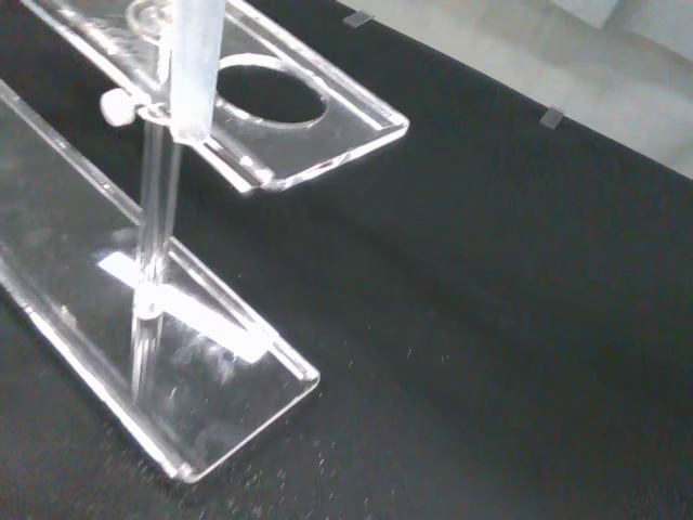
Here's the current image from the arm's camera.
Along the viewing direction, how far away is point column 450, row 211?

54.2 cm.

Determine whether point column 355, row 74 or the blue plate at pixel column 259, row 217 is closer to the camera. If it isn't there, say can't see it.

can't see it

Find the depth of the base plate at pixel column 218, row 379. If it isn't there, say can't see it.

37.1 cm.

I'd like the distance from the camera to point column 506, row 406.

41.3 cm.

